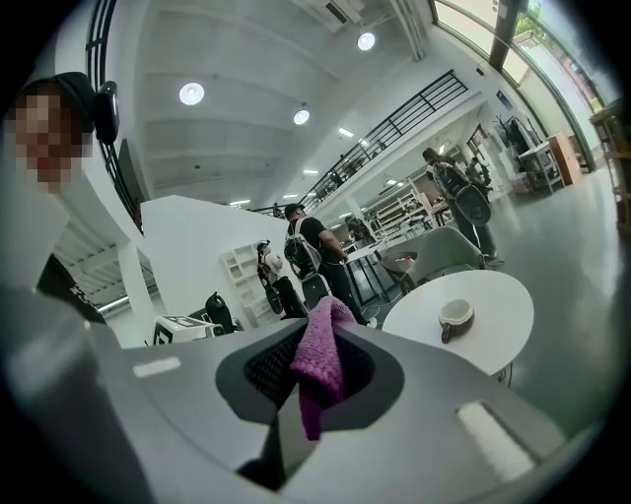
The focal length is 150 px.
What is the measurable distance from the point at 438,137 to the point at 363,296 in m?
4.575

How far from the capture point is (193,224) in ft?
8.762

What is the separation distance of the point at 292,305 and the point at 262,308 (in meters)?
0.617

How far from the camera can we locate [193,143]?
317.8cm

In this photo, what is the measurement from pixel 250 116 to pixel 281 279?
4.587 meters

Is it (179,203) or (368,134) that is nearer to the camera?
(179,203)

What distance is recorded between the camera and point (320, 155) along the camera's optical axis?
5096 mm

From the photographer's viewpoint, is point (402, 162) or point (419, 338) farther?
point (402, 162)

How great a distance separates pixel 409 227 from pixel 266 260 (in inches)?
178.33

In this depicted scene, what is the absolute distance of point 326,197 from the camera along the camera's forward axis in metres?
5.639

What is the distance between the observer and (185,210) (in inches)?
104.45

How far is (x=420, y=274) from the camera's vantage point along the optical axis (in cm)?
91.4

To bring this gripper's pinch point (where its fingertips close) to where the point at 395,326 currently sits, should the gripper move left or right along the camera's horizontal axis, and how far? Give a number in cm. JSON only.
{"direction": "right", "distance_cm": 29.0}

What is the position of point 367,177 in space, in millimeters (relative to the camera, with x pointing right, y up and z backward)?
(1653, 2201, -4376)

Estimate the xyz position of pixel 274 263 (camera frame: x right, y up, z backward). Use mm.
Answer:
(-682, -281, -2432)

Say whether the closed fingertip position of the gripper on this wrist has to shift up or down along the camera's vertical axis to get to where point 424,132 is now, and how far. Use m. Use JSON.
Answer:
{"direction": "up", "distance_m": 3.033}

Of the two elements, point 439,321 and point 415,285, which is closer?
point 439,321

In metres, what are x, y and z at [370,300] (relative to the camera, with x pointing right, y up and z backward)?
(0.897, -0.891, -2.283)

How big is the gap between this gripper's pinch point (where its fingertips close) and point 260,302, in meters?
2.931

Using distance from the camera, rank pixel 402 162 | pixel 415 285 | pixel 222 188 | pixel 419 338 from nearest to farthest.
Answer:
pixel 419 338
pixel 415 285
pixel 402 162
pixel 222 188

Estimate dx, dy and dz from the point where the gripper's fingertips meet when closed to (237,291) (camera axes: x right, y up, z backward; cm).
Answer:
(-156.0, -85.8, -261.5)

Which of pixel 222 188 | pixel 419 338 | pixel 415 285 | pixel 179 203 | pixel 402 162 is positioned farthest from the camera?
pixel 222 188

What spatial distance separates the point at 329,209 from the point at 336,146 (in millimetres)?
2378

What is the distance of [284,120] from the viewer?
147.93 inches

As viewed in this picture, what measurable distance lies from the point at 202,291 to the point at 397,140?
5.872 meters

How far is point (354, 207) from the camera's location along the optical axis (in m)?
5.214

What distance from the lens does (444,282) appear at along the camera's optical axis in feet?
1.612
